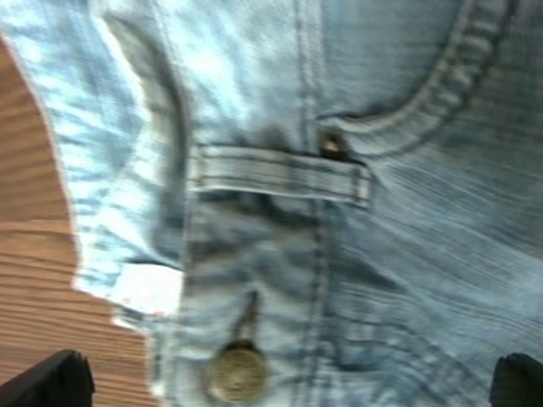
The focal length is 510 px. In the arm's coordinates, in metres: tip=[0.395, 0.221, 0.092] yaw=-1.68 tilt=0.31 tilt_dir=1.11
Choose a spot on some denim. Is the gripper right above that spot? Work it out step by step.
Denim: pixel (428, 123)
Going straight down, the gripper lands at: (368, 209)
Gap right in the image ≈ 0.018 m
Gap up in the image ≈ 0.032 m
Image right, in the arm's axes = (cos(yaw), sin(yaw)) = (cos(-1.68), sin(-1.68)) = (-0.109, -0.994)
Image up, in the arm's axes = (-sin(yaw), cos(yaw)) = (0.994, -0.109)
Move = gap right · image right + gap up · image up = 0.018 · (-0.109, -0.994) + 0.032 · (0.994, -0.109) = (0.030, -0.021) m
New position = tip + move = (0.395, 0.221) + (0.030, -0.021) = (0.425, 0.200) m
Length of the move = √(0.030² + (-0.021)²) = 0.037 m
Lined up (within 0.02 m)? 0.037 ≥ 0.02, so no
